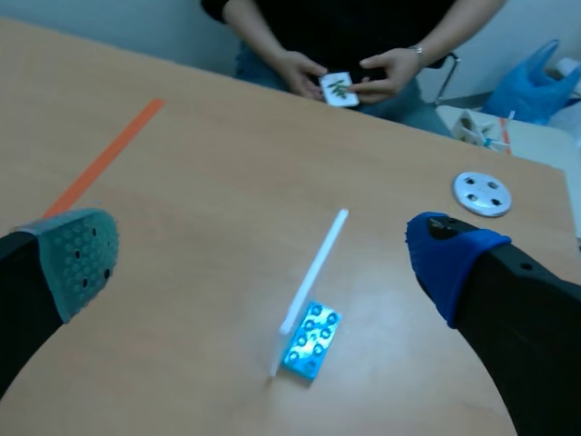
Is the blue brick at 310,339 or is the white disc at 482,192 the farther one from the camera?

white disc

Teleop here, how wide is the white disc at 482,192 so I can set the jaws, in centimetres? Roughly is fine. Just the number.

8

